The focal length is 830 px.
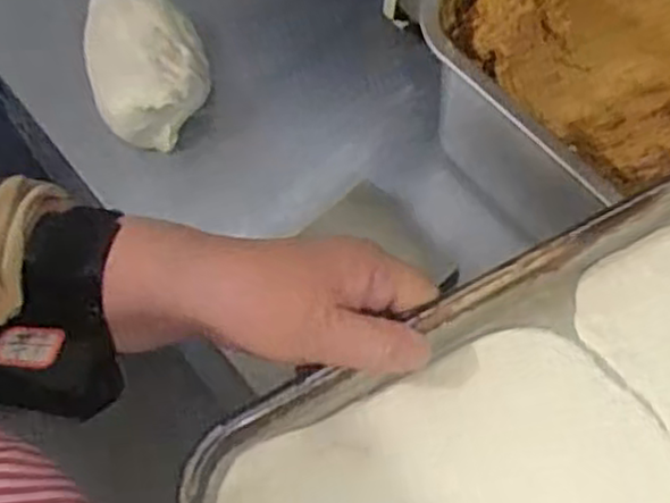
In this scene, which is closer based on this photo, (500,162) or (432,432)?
(432,432)

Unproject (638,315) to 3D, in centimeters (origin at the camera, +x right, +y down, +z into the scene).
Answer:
(14.4, 3.0, 38.7)

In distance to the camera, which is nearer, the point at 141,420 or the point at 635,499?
the point at 635,499

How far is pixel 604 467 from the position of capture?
1.159 feet

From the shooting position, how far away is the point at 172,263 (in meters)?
0.362

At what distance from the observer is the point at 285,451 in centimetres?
36.2

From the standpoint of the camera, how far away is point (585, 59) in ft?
1.870

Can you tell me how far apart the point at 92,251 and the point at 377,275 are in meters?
0.125

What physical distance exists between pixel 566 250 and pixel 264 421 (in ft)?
0.523

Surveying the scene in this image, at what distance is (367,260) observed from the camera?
36.9 centimetres

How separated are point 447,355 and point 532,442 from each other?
0.176 feet

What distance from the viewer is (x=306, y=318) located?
35.0 centimetres

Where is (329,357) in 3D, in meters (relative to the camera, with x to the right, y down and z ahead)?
(-0.002, 0.045, 0.355)

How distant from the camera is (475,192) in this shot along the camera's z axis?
0.631 m

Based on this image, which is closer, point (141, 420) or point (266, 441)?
point (266, 441)

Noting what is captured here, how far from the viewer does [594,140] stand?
1.832 ft

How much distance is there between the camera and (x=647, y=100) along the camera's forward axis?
1.864ft

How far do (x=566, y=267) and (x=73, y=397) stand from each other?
23.0 centimetres

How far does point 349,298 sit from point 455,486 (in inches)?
3.68

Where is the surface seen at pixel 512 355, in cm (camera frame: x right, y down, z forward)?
(8.1, 4.8, 37.5)

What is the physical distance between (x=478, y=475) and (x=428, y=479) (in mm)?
22
